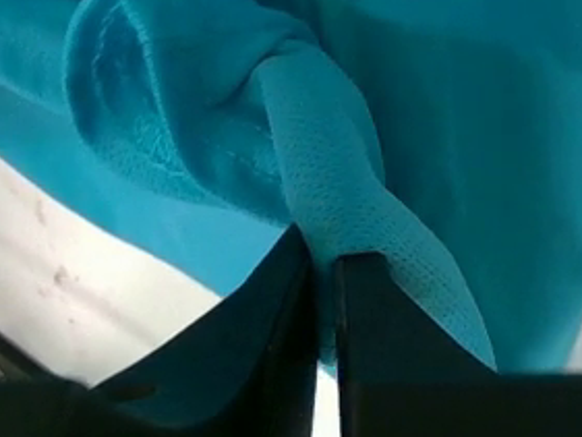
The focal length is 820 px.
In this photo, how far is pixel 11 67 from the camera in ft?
0.63

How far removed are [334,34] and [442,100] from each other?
31 millimetres

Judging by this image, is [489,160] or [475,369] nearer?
[475,369]

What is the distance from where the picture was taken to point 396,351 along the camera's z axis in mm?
87

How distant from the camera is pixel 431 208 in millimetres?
198

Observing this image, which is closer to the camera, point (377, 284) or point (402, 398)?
point (402, 398)

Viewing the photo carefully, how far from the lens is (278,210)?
0.15 metres

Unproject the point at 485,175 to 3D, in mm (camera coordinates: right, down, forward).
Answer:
(45, -10, 188)

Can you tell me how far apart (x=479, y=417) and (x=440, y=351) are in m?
0.05

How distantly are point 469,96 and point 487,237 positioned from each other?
37mm

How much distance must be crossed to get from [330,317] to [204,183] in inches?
2.62

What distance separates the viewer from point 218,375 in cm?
8.1

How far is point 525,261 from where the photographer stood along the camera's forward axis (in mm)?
195

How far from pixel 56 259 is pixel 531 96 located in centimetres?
33.3

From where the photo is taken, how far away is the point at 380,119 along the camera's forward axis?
0.20 meters

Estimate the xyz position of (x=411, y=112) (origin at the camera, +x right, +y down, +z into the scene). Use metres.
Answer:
(0.028, -0.025, 0.189)

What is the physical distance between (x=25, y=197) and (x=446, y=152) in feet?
0.97

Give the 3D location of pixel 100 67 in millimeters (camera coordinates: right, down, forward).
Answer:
(-40, -32, 171)

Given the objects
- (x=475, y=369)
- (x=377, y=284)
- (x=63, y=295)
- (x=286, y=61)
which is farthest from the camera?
(x=63, y=295)

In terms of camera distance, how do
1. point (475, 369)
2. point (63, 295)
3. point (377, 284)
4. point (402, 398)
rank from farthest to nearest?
point (63, 295) > point (377, 284) > point (475, 369) > point (402, 398)

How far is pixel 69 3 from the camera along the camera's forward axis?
19.0 cm

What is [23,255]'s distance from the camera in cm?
48.4
